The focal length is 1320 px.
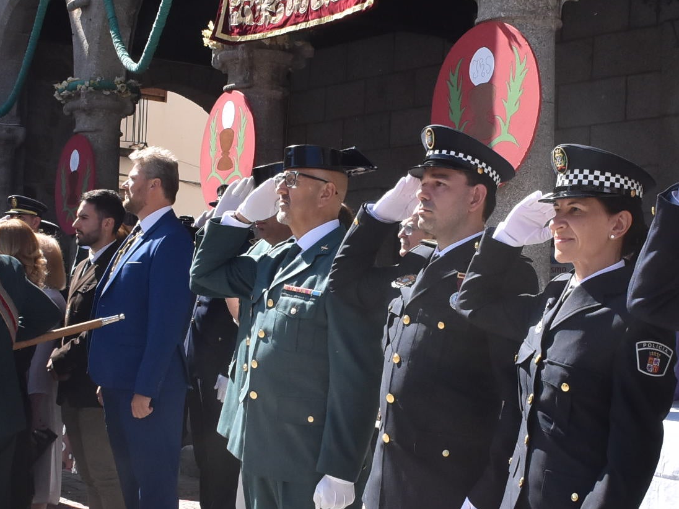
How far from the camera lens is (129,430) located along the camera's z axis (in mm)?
6194

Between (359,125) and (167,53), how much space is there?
284cm

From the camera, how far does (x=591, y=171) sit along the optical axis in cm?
331

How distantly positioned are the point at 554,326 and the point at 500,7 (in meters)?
4.51

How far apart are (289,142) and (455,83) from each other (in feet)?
34.4

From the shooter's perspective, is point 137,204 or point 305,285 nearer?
point 305,285

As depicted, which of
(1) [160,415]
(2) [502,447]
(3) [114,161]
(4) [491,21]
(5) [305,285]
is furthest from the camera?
(3) [114,161]

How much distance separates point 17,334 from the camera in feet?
19.1

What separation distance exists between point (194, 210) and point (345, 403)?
3454 centimetres

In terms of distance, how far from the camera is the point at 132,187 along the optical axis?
6442mm

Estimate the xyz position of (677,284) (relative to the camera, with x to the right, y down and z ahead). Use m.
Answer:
(0.78, 0.07, 3.02)

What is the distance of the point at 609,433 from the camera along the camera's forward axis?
3.17 metres

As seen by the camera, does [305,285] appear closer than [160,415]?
Yes

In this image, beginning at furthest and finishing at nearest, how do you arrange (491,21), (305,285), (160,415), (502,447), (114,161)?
(114,161), (491,21), (160,415), (305,285), (502,447)

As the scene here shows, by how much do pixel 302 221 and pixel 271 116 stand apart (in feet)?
19.8

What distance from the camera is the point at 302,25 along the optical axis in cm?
945

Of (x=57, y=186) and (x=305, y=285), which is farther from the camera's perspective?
(x=57, y=186)

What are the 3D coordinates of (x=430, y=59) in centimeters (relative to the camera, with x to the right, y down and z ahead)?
(104, -221, 1495)

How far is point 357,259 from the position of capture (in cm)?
420

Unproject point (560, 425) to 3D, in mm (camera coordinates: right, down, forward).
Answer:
(550, 425, 3238)

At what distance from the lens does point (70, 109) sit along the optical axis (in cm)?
1365

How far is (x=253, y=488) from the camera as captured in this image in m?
4.53

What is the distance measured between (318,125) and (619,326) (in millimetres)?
13898
